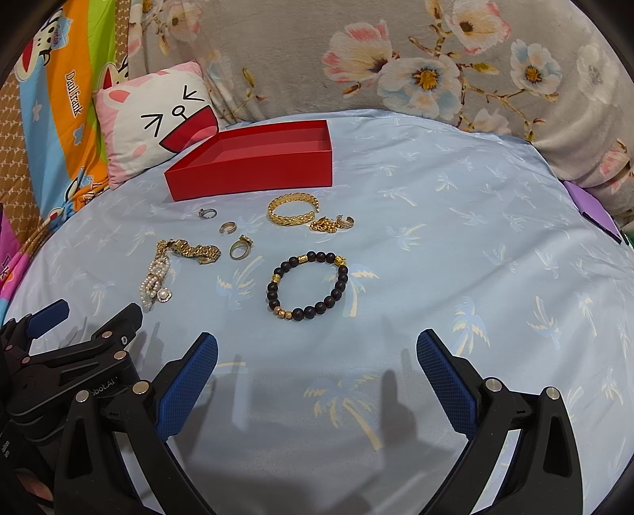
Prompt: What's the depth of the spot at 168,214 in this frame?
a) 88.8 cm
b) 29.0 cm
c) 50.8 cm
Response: b) 29.0 cm

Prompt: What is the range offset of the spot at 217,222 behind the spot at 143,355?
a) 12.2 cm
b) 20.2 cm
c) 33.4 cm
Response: a) 12.2 cm

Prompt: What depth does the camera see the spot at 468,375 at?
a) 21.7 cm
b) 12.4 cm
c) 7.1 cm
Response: c) 7.1 cm

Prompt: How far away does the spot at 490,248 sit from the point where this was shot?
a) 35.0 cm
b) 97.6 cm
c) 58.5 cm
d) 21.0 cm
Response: d) 21.0 cm

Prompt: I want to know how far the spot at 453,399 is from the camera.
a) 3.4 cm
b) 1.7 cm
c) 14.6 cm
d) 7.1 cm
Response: d) 7.1 cm

